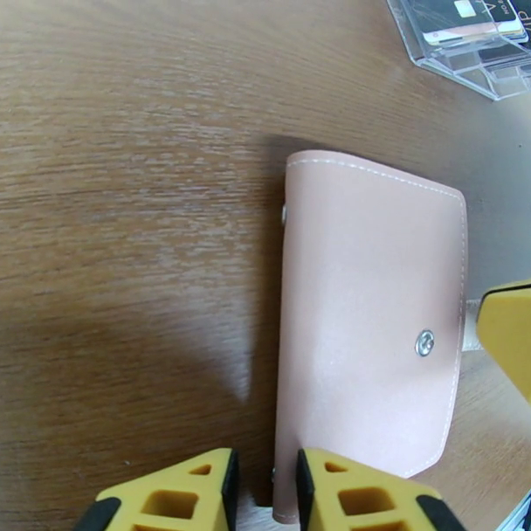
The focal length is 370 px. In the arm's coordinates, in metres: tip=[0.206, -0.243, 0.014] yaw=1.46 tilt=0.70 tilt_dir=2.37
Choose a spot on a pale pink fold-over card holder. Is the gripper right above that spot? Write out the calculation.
Pale pink fold-over card holder: at (368, 306)
Going straight down, the gripper lands at: (284, 454)
Error right in the picture ≈ 0.020 m
Error up in the picture ≈ 0.039 m
Picture right, in the arm's axes = (cos(yaw), sin(yaw)) = (cos(1.46), sin(1.46)) = (0.111, 0.994)
Picture up, in the arm's axes = (-sin(yaw), cos(yaw)) = (-0.994, 0.111)
Move = error right · picture right + error up · picture up = 0.020 · (0.111, 0.994) + 0.039 · (-0.994, 0.111) = (-0.037, 0.024) m
New position = tip + move = (0.206, -0.243) + (-0.037, 0.024) = (0.169, -0.219) m
Distance to move = √((-0.037)² + 0.024²) = 0.044 m
Lined up (within 0.02 m)? 0.044 ≥ 0.02, so no
